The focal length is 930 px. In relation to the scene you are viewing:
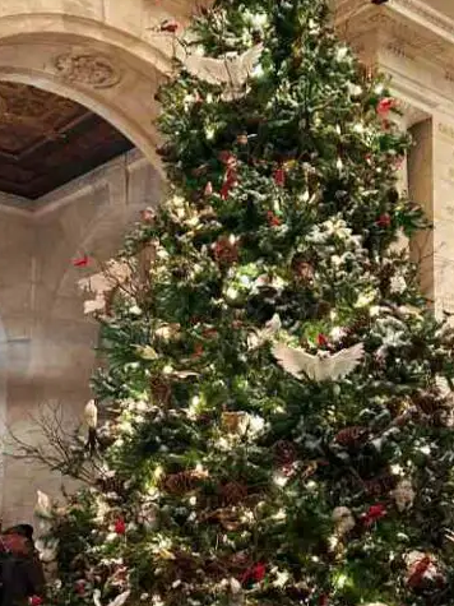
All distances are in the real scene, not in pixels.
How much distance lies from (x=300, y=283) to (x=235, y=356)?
0.47m

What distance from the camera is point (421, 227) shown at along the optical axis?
5195 mm

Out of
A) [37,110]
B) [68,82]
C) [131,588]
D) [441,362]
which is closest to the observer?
[131,588]

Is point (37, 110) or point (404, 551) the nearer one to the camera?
point (404, 551)

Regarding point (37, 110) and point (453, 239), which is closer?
point (453, 239)

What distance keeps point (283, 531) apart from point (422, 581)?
65 centimetres

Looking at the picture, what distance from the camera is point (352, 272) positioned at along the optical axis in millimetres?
4516

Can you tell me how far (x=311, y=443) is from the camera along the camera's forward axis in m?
4.01

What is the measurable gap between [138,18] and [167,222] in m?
3.23

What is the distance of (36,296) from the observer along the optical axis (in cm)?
1253

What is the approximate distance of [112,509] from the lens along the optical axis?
4.25 metres

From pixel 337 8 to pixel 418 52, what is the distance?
2.94ft

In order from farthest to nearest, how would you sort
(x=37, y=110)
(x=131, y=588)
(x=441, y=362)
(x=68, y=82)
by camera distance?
(x=37, y=110), (x=68, y=82), (x=441, y=362), (x=131, y=588)

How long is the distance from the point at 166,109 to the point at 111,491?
84.9 inches

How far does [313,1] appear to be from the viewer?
17.1ft

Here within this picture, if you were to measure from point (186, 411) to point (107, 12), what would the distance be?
422 cm

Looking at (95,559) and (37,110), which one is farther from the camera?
(37,110)

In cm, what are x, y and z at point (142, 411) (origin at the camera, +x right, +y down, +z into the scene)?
(-40, 52, 440)

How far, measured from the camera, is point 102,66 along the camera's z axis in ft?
25.5

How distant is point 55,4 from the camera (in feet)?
23.6

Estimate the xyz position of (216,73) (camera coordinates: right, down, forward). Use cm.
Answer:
(-5, -118, 497)

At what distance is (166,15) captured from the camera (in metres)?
7.90

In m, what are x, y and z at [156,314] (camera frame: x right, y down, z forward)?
(-0.36, 0.06, 4.84)
